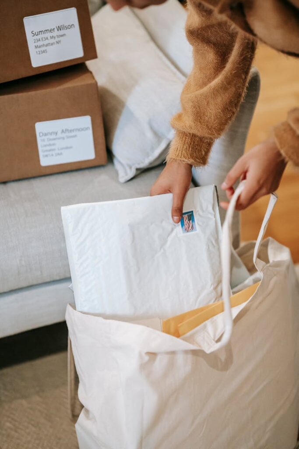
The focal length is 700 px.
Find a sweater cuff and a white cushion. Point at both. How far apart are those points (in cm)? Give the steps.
Sweater cuff: at (190, 148), depth ≈ 128.4 cm
White cushion: at (134, 89), depth ≈ 155.6 cm
Difference across the image ≈ 19.6 cm
Depth difference = 155.6 - 128.4 = 27.2 cm
Total distance = √(difference across the image² + depth difference²) = √(19.6² + 27.2²) = 33.5 cm
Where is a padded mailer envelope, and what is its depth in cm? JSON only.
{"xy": [145, 254], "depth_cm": 127.8}
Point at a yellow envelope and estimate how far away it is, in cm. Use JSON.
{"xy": [203, 313], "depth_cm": 123.5}
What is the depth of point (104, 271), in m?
1.267
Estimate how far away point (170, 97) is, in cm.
148.3
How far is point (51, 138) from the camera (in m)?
1.484
